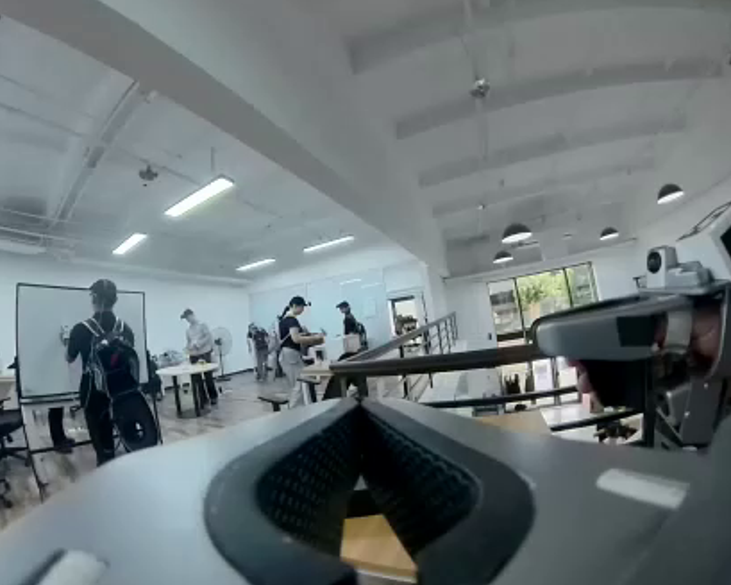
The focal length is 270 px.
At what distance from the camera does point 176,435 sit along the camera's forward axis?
2837mm

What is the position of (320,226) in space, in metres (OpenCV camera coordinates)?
(-1.110, -1.636, 6.488)

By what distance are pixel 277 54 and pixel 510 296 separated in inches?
272.01

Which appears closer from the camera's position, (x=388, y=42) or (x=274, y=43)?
(x=274, y=43)

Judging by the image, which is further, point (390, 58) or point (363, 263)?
point (363, 263)

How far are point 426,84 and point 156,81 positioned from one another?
302.3 centimetres

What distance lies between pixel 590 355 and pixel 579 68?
14.893ft

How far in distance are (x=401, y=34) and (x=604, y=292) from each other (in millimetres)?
7549

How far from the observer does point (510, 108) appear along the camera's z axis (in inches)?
123.28

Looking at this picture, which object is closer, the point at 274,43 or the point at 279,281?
the point at 274,43

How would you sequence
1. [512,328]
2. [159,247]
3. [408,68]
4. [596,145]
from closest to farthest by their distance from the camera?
[408,68], [596,145], [159,247], [512,328]

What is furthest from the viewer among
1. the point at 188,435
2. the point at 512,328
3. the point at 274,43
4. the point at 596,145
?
the point at 512,328

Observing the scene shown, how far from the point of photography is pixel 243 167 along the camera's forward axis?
12.027 ft

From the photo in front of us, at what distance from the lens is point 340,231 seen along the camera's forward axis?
6.772 metres

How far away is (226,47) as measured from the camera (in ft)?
2.593

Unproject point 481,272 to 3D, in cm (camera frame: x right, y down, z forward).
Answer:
(303.2, -49.0, 671.2)

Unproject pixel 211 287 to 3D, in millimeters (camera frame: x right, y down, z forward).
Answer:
(-4002, -100, 6481)

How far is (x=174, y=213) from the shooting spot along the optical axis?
116.15 inches

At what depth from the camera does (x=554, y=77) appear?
2527mm

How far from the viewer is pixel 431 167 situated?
14.609 feet

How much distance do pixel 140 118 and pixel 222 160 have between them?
1300 millimetres

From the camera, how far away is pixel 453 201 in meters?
5.751

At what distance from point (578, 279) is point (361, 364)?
7.491 metres
